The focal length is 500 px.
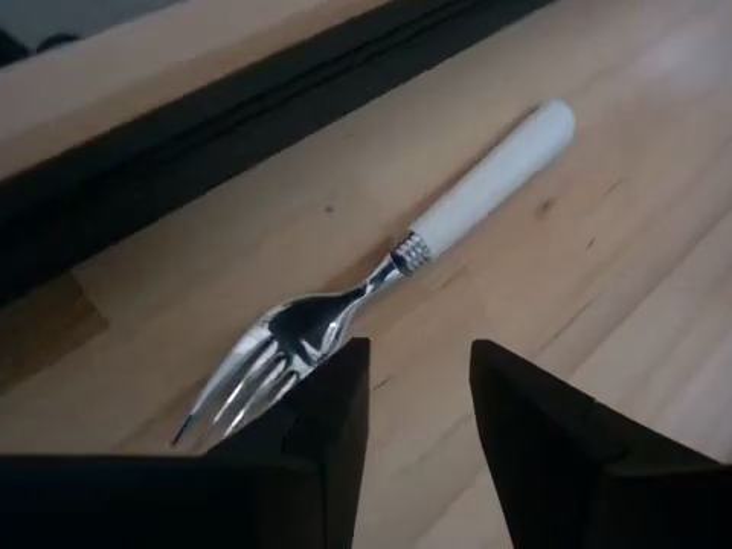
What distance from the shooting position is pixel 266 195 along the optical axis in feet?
0.439

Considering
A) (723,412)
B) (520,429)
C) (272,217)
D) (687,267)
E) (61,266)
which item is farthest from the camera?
(723,412)

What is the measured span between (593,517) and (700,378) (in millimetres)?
234

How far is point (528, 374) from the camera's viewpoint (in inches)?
3.32

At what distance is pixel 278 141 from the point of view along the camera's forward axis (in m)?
0.129

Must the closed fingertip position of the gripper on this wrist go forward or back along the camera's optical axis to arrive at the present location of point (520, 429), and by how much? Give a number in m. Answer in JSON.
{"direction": "back", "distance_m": 0.032}

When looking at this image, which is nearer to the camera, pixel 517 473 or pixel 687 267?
pixel 517 473

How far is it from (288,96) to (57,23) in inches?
2.01

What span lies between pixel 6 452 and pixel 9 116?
0.072 metres

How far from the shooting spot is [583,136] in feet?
0.625

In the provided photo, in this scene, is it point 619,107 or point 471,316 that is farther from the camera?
point 619,107

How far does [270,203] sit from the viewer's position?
13.4 cm

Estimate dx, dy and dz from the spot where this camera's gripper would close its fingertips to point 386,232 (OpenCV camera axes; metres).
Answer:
(-0.007, -0.033, 0.043)

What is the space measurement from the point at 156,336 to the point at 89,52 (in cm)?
6.5

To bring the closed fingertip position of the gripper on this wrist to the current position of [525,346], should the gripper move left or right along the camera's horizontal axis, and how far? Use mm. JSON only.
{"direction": "right", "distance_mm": 46}

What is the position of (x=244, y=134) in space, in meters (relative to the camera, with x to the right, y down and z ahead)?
(-0.029, -0.034, 0.120)

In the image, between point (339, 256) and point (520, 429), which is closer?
point (520, 429)

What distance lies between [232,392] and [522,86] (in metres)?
0.140

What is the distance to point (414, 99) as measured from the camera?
0.153 meters

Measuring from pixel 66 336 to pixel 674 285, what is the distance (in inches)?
9.48

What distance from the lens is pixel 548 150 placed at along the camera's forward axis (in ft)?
0.577

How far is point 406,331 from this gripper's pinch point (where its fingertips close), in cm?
4.8

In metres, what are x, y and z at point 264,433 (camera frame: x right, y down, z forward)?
(-0.013, 0.021, 0.064)

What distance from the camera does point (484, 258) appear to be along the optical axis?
170 millimetres

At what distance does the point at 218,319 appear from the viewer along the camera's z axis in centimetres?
13.0

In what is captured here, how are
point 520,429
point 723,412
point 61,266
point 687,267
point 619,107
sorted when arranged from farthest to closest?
point 723,412 → point 687,267 → point 619,107 → point 61,266 → point 520,429

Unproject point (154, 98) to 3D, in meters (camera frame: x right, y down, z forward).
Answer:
(-0.046, -0.038, 0.109)
